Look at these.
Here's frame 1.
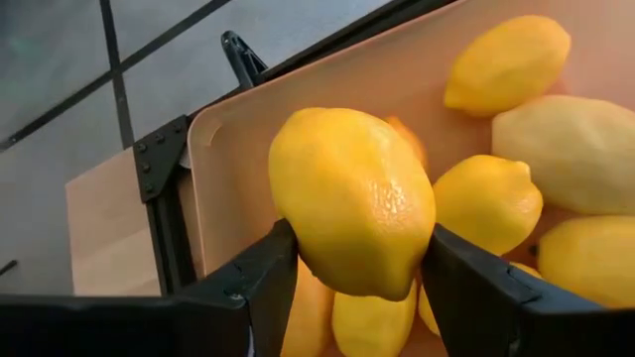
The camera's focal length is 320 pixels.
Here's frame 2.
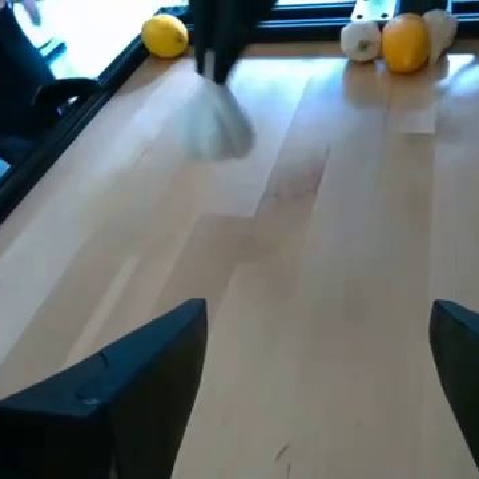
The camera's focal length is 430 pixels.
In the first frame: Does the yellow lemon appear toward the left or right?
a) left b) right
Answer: b
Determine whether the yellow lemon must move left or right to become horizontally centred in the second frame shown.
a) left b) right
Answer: a
